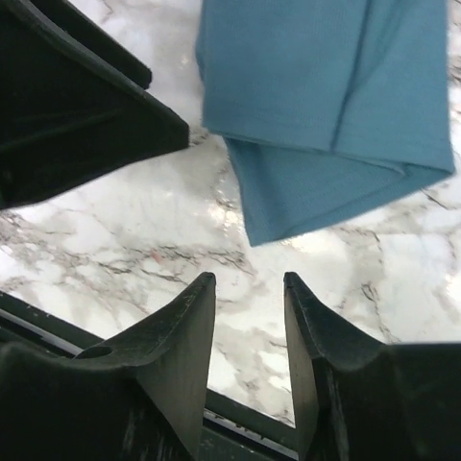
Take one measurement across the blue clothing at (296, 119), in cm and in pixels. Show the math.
Physical size ≈ 13.4 cm
Edge pixels: (204, 124), (447, 113)
Apparent size = √((447 - 204)² + (124 - 113)²) = 243 px
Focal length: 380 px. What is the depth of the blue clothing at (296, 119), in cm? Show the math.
Distance from the camera = focal length · physical size / apparent size = 380 · 13.4 / 243 = 21.0 cm
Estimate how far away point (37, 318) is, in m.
0.340
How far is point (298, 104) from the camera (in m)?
0.207
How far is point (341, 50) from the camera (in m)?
0.200
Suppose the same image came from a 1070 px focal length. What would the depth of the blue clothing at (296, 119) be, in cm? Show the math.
Distance from the camera = focal length · physical size / apparent size = 1070 · 13.4 / 243 = 59.0 cm
